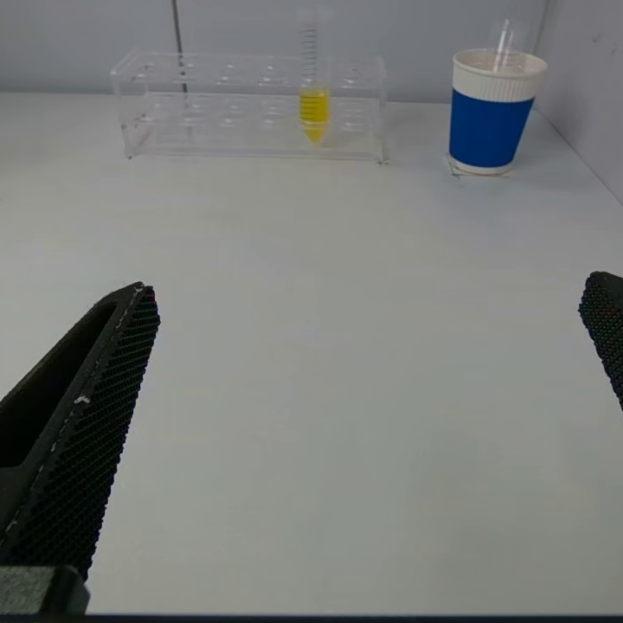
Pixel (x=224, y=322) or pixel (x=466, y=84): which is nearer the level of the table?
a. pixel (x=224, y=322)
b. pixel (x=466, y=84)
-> a
